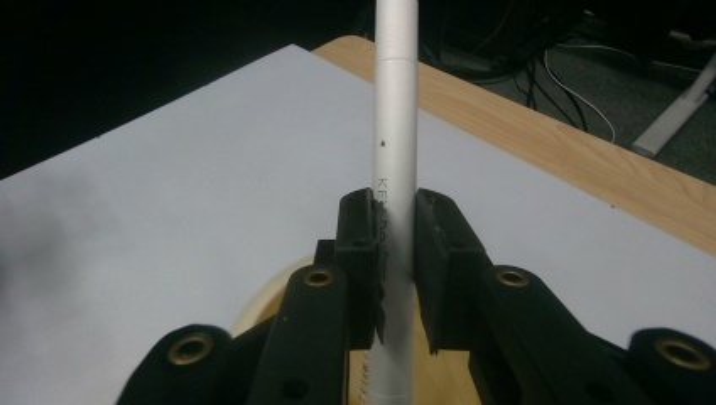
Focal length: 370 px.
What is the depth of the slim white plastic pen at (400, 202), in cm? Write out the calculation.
Physical size ≈ 1.0 cm
Edge pixels: (377, 202), (414, 203)
Size in pixels = √((414 − 377)² + (203 − 202)²) = 37 px
Depth = focal length × physical size ÷ size in pixels = 370 × 1.0 ÷ 37 = 10.0 cm
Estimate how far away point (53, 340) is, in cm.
23.3
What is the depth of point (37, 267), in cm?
27.1
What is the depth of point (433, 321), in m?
0.079
